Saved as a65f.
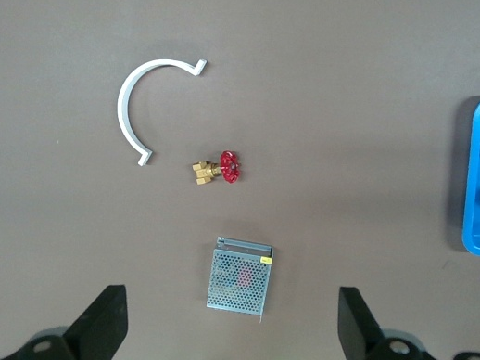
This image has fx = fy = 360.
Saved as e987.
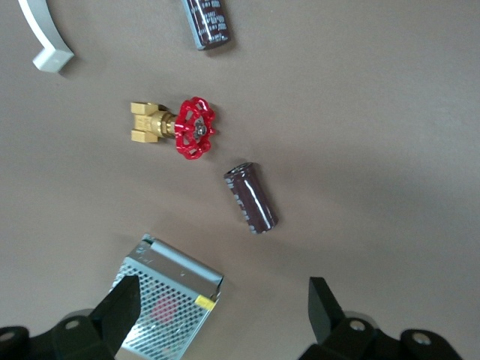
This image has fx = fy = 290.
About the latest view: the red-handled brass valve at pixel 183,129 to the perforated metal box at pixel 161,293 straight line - 169 mm
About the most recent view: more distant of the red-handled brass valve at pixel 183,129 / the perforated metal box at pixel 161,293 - the perforated metal box
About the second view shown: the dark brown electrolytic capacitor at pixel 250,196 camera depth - 264 mm
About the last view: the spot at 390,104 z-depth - 247 mm
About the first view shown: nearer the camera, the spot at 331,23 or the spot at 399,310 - the spot at 331,23
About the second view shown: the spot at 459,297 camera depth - 292 mm
